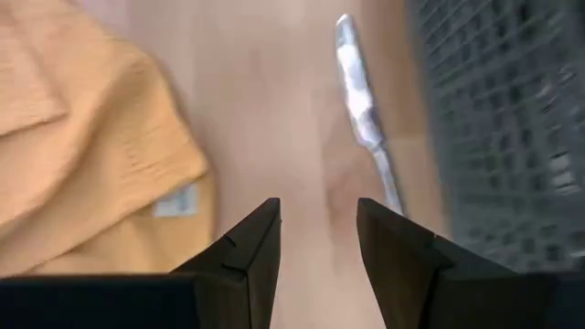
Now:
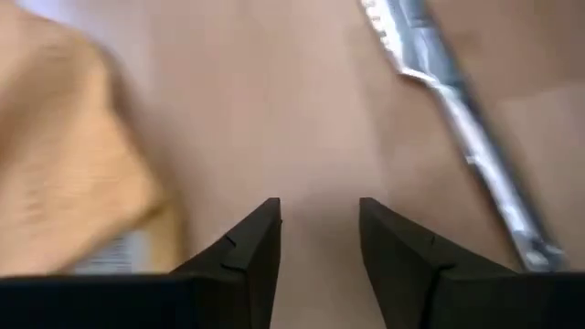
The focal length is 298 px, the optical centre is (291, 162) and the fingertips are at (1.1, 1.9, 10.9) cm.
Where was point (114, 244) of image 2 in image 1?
[182, 190]
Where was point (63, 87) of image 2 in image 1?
[141, 90]
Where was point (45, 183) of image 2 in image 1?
[139, 151]
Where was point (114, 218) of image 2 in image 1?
[183, 177]
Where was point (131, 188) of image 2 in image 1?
[193, 161]
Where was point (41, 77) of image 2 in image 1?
[129, 84]
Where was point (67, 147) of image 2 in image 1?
[149, 130]
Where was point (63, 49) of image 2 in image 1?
[139, 65]
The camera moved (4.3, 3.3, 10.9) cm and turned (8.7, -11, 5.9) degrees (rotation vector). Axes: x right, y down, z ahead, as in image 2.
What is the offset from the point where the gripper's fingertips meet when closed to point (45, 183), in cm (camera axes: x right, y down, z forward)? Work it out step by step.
In image 1: (139, 151)
Lens distortion: small
Without the rotation = (139, 151) rotated by (-8.7, 11, -5.9) degrees = (206, 208)
Disparity in x = 206 - 45 = 161 px
Pixels from centre = 206 - 291 = -85 px
Depth = (focal length × move right - pixels from centre × move ahead) / disparity = (298 × 4.3 - (-85) × 10.9) / 161 = (1281.4 - (-926.5)) / 161 = 2207.9 / 161 = 13.7 cm
Right of the camera = (x - centre x) × depth / focal length = (45 - 291) × 13.7 / 298 = -11.3 cm
Down from the camera = (y - centre y) × depth / focal length = (183 - 162) × 13.7 / 298 = 1.0 cm
From the fingertips = (right, down, depth) - fingertips = (-11.3, 1.0, 13.7) - (1.1, 1.9, 10.9) = (-12.4, -0.9, 2.8) cm
Between the fingers? no
